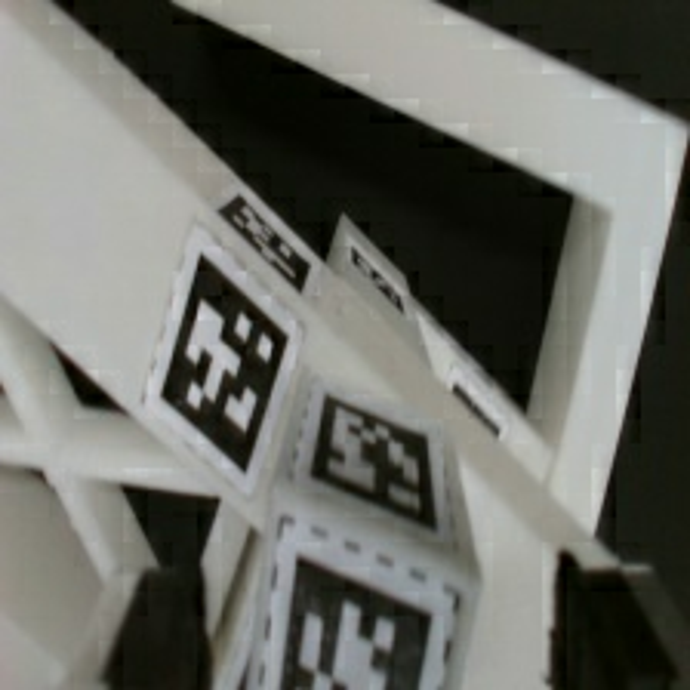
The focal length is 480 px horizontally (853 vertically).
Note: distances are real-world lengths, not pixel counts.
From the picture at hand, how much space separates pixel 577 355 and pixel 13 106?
16.8 cm

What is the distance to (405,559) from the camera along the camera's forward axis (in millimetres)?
69

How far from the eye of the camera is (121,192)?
0.100 m

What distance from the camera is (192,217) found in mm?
99

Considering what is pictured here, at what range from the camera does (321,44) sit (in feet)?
0.503

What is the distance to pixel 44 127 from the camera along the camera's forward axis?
0.328 feet

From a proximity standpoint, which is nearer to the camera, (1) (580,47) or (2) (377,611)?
(2) (377,611)

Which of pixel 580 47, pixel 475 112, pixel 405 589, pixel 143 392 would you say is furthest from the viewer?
pixel 580 47

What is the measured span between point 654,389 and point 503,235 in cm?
7.5

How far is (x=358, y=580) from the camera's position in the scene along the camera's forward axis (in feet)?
0.228

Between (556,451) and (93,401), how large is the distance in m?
0.186

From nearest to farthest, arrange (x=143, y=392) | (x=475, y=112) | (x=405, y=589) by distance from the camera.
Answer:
1. (x=405, y=589)
2. (x=143, y=392)
3. (x=475, y=112)

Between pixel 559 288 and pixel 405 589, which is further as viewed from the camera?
pixel 559 288

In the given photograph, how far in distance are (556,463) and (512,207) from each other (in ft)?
0.187

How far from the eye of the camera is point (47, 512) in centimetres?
14.8

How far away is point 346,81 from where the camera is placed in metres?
0.157

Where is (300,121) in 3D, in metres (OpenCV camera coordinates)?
(-0.019, -0.047, 0.186)

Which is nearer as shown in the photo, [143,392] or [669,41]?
[143,392]

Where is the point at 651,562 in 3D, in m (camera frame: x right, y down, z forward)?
(0.133, 0.055, 0.215)

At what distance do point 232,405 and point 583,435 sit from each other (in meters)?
0.129

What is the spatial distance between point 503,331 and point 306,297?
120mm

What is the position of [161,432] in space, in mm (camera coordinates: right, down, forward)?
(-41, 11, 105)

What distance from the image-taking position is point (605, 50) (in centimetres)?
18.1
